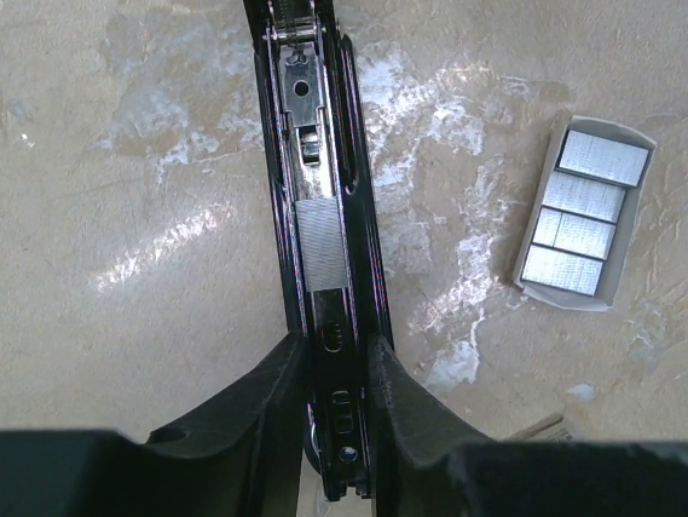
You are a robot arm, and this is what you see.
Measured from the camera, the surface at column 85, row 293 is 16.7 cm away.
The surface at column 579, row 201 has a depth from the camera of 15.2 cm.
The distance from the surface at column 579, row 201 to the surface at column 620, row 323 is 4.8 cm.
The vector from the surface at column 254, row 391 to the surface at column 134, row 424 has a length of 10.1 cm.
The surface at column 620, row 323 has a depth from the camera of 16.2 cm.
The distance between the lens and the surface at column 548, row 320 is 16.3 cm.
